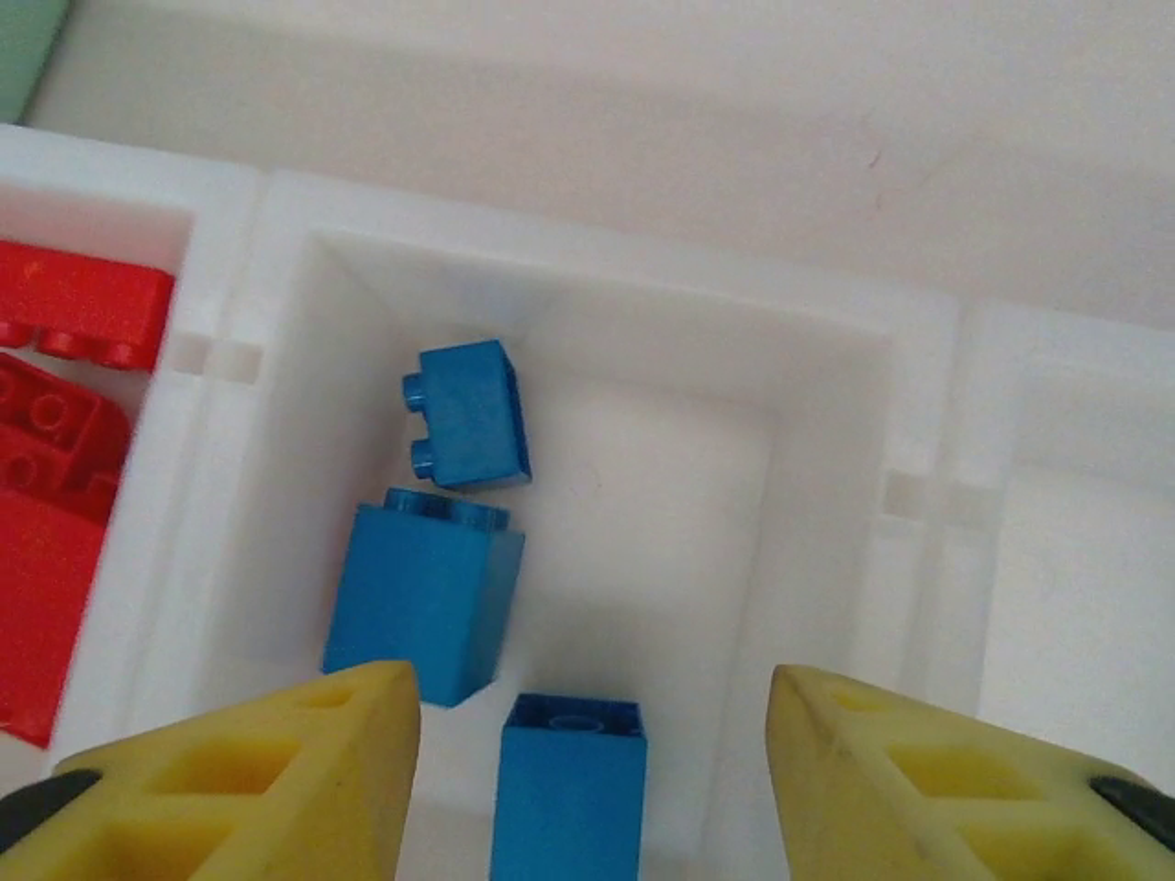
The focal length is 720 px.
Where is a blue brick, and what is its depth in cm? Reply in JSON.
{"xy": [571, 791], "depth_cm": 15.3}
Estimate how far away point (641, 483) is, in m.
0.193
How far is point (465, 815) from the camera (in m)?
0.185
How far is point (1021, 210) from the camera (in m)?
0.201
